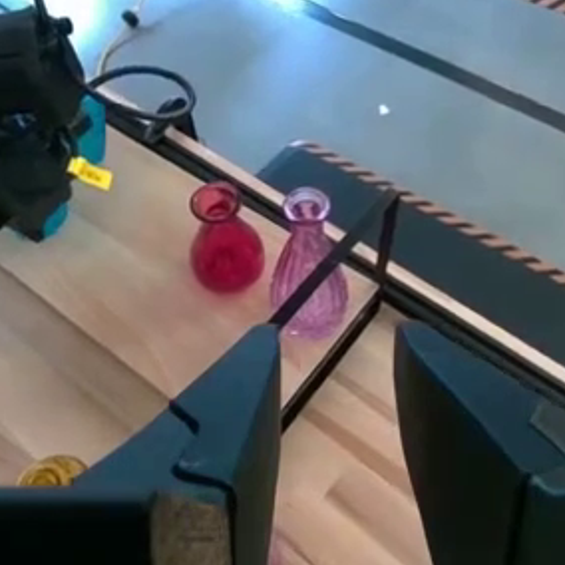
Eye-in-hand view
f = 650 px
How wide does the hand have to open to take the red vase at (x=227, y=249)? (in m) A rough figure will do. Answer: 0.06 m
Guess how far the red vase at (x=227, y=249) is from the lens. (in m) A rough figure will do. Answer: 0.56 m
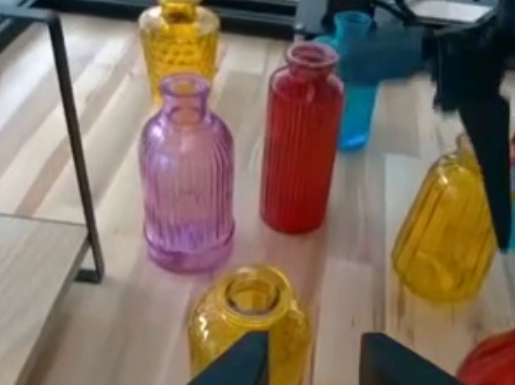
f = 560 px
How wide does the hand have to open to take the tall lilac vase at (x=188, y=136)? (in m) A rough figure will do. Answer: 0.06 m
Guess how far the yellow vase at (x=181, y=26) is from the lens. (in m) A rough figure will do. Answer: 0.49 m
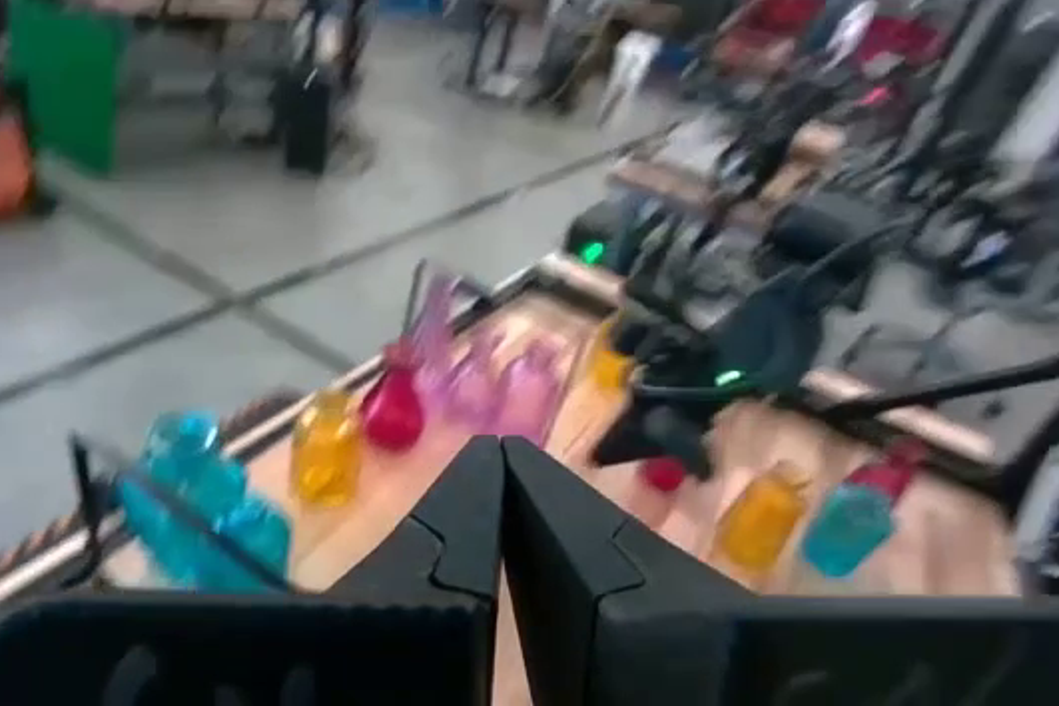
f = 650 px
How wide does the hand have to open to take the yellow vase at (x=326, y=433)? (in m) A rough figure will do. Answer: 0.06 m
Guess how far the red vase at (x=391, y=407) is from the lens. (in m) A rough figure will do. Answer: 0.62 m
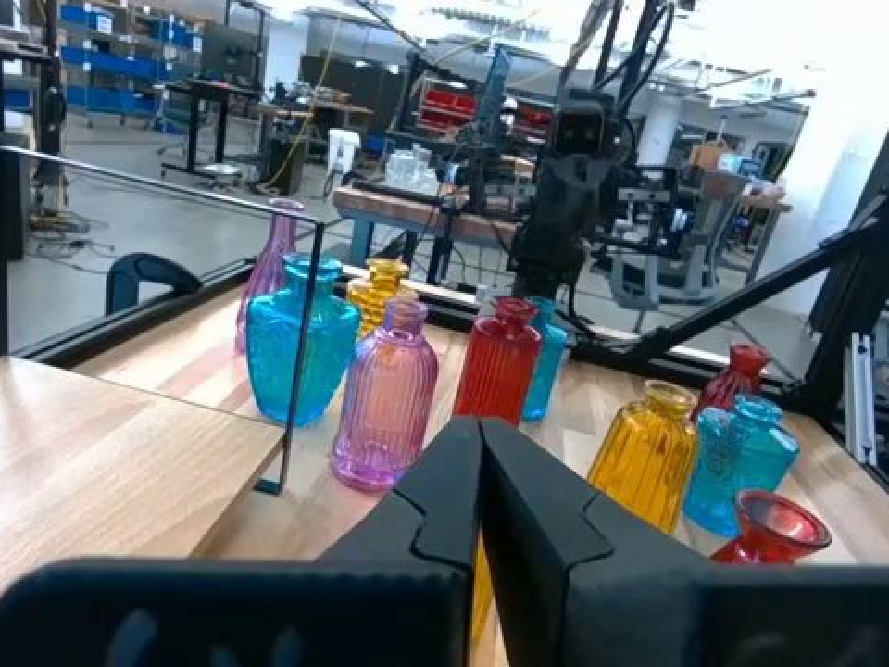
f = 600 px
How wide does the hand have to open to take the tall pink vase at (x=395, y=362)? (in m) A rough figure will do. Answer: 0.06 m
Guess how far the tall pink vase at (x=395, y=362) is from the lens. (in m) A rough figure will do. Answer: 0.39 m
